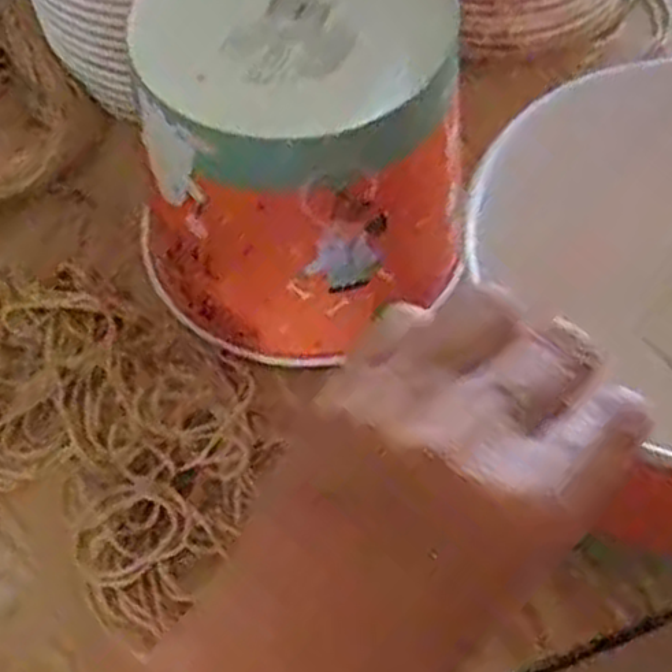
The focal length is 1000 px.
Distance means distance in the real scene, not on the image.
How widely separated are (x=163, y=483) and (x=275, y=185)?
135 millimetres

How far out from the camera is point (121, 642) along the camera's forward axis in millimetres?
403

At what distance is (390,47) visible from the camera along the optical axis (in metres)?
0.398

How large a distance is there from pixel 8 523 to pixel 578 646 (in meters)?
0.245

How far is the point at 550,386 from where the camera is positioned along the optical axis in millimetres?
260

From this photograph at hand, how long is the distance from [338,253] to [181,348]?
3.72 inches

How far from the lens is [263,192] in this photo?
15.33 inches

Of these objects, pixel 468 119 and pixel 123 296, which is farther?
pixel 468 119

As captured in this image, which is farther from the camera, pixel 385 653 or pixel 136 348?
pixel 136 348

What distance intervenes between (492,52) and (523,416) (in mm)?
341

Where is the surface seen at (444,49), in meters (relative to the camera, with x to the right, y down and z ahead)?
(0.042, -0.112, 0.398)

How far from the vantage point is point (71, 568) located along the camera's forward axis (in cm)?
42.1

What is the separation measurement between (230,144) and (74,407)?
0.511ft

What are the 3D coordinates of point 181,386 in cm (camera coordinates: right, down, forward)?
(-6.9, 2.2, 44.3)

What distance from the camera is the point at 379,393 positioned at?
265 millimetres

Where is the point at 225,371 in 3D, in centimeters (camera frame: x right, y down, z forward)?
(-5.1, 1.6, 46.0)

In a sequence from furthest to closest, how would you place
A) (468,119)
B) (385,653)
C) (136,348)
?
1. (468,119)
2. (136,348)
3. (385,653)

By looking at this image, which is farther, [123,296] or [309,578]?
[123,296]

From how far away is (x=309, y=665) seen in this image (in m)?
0.405

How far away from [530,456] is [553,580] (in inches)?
7.09

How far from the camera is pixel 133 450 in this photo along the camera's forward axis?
0.420 m

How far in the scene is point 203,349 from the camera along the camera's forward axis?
1.541ft

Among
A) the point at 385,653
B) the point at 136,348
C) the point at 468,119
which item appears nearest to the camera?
the point at 385,653
